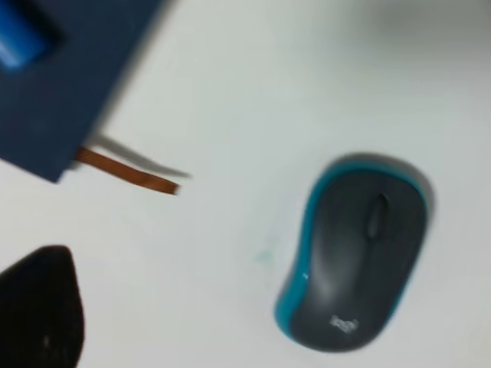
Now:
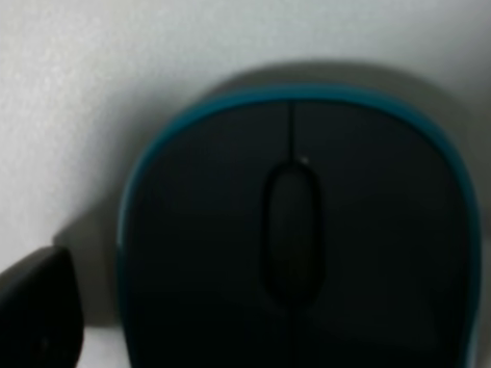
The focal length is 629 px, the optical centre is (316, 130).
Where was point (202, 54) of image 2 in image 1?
[354, 145]
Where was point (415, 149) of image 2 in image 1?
[418, 203]
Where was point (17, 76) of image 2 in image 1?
[284, 132]
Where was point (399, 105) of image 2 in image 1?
[416, 185]
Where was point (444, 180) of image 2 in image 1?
[423, 216]
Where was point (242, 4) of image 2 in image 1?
[375, 133]
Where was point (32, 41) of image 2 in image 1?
[297, 122]
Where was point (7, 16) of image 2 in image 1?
[293, 111]
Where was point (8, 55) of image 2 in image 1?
[286, 124]
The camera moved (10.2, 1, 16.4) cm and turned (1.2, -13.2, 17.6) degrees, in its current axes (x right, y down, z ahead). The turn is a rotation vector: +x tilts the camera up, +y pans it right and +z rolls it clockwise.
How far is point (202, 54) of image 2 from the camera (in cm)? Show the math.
Same point in image 1: (354, 145)
Lens distortion: small
Without the rotation = (354, 145) rotated by (-1.2, 13.2, -17.6) degrees = (507, 123)
Parallax in x = 507 - 202 = 305 px
Pixels from centre = 507 - 316 = 191 px
Depth = (focal length · move right - pixels from centre · move ahead) / parallax = (629 · 10.2 - 191 · 16.4) / 305 = (6415.8 - 3132.4) / 305 = 3283.4 / 305 = 10.8 cm
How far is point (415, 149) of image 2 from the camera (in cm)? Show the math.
Same point in image 1: (418, 203)
Lens distortion: small
Without the rotation = (418, 203) rotated by (-1.2, 13.2, -17.6) degrees = (595, 162)
Parallax in x = 595 - 415 = 180 px
Pixels from centre = 595 - 316 = 279 px
Depth = (focal length · move right - pixels from centre · move ahead) / parallax = (629 · 10.2 - 279 · 16.4) / 180 = (6415.8 - 4575.6) / 180 = 1840.2 / 180 = 10.2 cm
